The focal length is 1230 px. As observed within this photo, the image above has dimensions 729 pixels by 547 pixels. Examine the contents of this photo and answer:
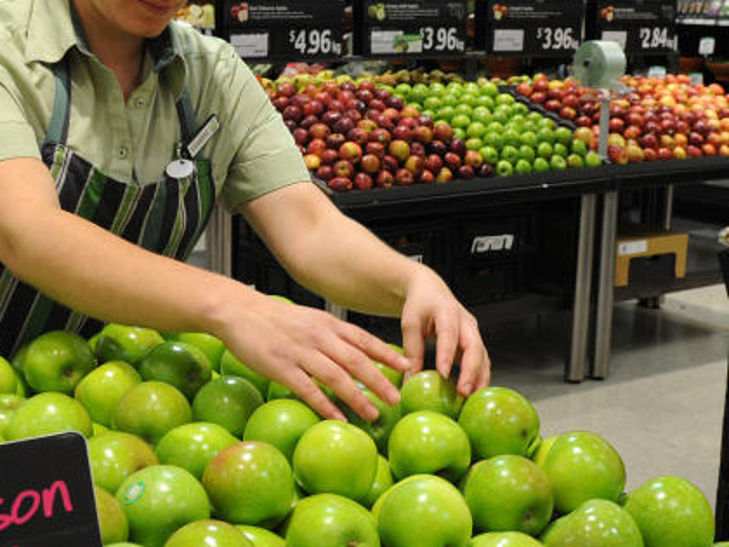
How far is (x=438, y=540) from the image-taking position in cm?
124

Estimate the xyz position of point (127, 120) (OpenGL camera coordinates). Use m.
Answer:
(-0.40, 0.26, -2.03)

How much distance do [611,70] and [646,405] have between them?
1.40 metres

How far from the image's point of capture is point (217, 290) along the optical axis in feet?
4.94

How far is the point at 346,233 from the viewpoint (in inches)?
79.1

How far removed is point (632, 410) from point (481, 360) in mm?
3590

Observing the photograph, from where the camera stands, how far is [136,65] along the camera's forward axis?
2054 millimetres

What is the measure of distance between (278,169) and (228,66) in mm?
213

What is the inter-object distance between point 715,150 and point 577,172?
1.02 meters

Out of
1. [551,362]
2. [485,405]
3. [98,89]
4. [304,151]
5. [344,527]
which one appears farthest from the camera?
[551,362]

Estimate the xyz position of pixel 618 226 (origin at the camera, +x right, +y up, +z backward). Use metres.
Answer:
(1.21, 0.23, -6.00)

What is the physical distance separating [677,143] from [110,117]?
14.0 ft

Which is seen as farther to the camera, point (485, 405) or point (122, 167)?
point (122, 167)

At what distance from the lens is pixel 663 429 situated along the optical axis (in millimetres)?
4839

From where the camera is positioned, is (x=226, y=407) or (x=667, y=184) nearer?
(x=226, y=407)

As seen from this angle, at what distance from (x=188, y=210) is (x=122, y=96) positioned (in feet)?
0.83

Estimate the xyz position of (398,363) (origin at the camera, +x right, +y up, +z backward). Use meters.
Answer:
(0.04, -0.12, -1.59)

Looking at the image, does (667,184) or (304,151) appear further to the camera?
(667,184)

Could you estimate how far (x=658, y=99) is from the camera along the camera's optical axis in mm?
6360

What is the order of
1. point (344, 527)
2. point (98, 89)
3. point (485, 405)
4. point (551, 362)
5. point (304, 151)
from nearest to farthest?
point (344, 527) < point (485, 405) < point (98, 89) < point (304, 151) < point (551, 362)

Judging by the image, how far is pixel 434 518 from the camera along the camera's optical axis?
1243mm

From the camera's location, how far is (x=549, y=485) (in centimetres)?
136

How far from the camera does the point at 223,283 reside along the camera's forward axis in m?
1.52
